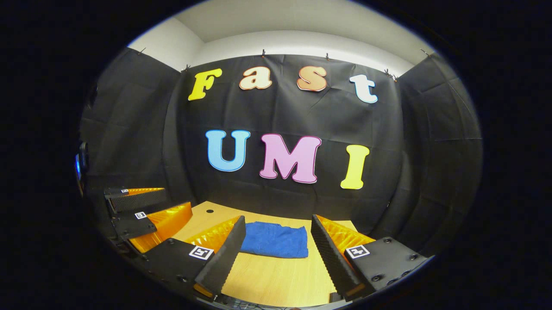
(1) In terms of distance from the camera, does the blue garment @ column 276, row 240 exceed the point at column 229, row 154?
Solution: no
